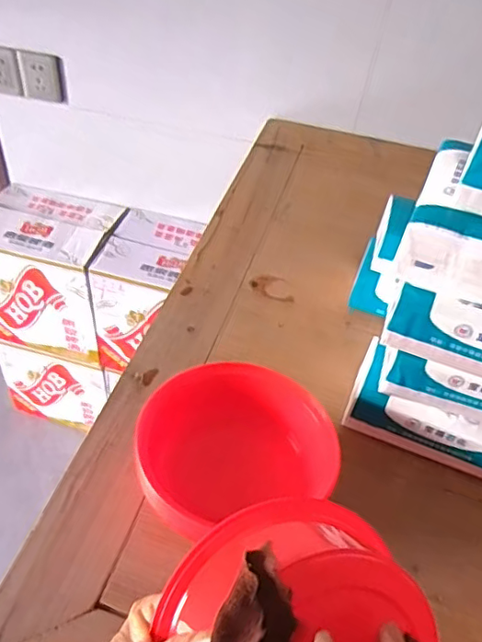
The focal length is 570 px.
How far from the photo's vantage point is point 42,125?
4.117 ft

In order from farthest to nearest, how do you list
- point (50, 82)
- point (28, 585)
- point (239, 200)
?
point (50, 82)
point (239, 200)
point (28, 585)

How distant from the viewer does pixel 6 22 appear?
1.12m

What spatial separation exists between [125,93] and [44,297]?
458 mm

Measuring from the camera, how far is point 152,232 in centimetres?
125.4

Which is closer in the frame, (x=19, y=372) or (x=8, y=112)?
(x=8, y=112)

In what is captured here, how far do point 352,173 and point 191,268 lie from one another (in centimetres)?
35.1

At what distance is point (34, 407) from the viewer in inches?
60.98

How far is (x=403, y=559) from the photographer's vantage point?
0.50 metres

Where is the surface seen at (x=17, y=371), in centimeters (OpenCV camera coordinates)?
(-59.8, 13.4, 146.5)

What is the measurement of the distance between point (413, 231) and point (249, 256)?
34.7cm

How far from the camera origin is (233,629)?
247 millimetres

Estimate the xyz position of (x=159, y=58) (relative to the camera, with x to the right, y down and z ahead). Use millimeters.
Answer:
(-163, -508, 1158)

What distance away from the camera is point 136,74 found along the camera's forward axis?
1.17 metres

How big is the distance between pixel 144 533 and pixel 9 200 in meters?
1.05

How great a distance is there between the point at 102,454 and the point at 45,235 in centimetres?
79.8

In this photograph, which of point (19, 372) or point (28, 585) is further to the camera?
point (19, 372)

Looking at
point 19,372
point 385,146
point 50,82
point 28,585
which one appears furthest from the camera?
point 19,372

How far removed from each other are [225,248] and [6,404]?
1.13 m

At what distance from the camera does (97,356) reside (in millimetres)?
1331

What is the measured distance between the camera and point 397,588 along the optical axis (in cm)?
30.5

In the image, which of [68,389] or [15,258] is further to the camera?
[68,389]

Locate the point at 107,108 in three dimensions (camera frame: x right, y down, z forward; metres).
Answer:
(-0.281, -0.438, 1.212)
